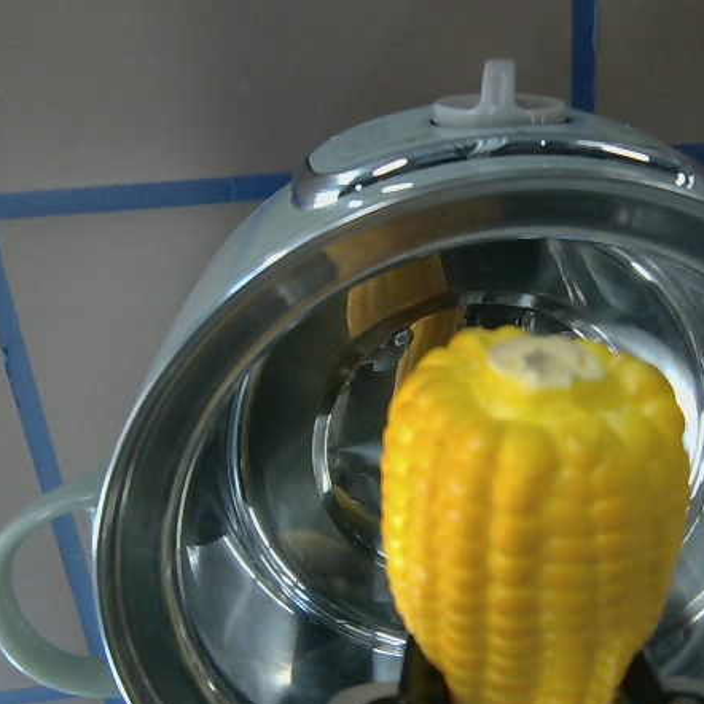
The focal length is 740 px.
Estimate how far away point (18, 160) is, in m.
0.278
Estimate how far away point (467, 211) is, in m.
0.178
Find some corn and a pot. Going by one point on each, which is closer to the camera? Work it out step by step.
Corn: pixel (534, 465), depth ≈ 10.2 cm
Pot: pixel (494, 207), depth ≈ 17.9 cm
Comparison: 10.2 < 17.9
Answer: corn
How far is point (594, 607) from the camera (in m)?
0.111
